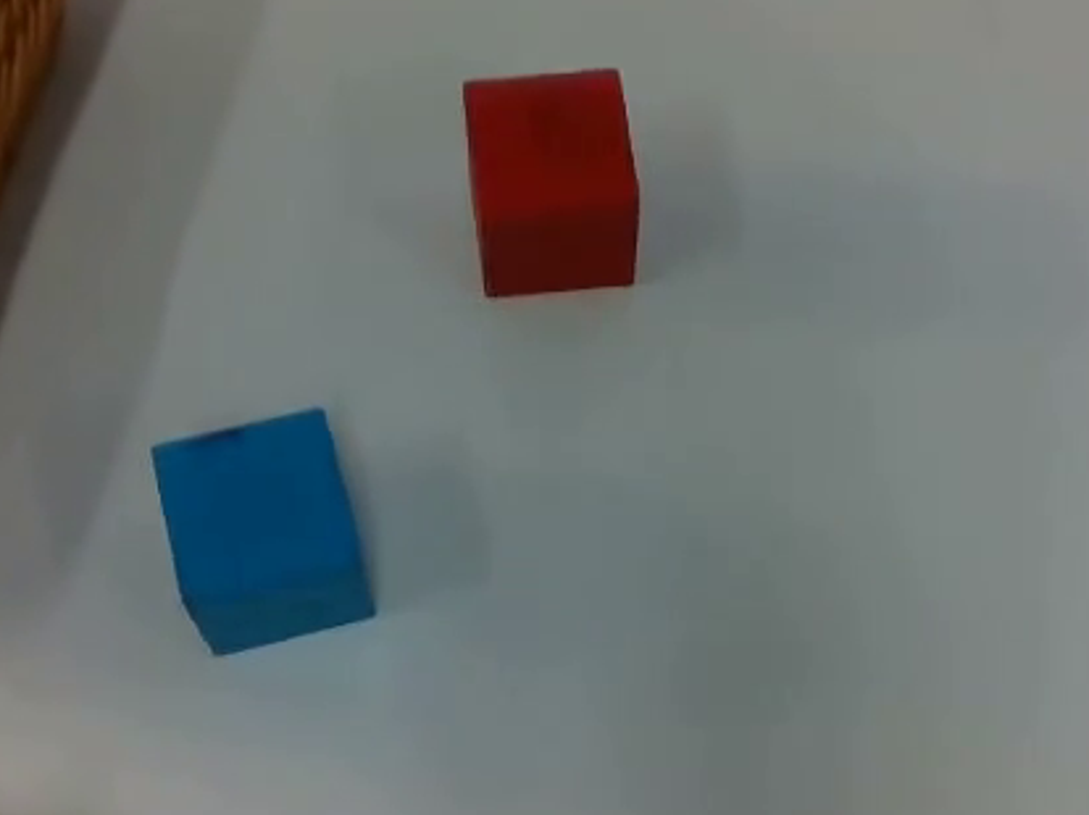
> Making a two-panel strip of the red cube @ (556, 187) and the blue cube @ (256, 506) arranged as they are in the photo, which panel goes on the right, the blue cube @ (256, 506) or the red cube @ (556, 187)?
The red cube
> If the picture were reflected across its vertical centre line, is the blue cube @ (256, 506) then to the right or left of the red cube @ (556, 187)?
Right
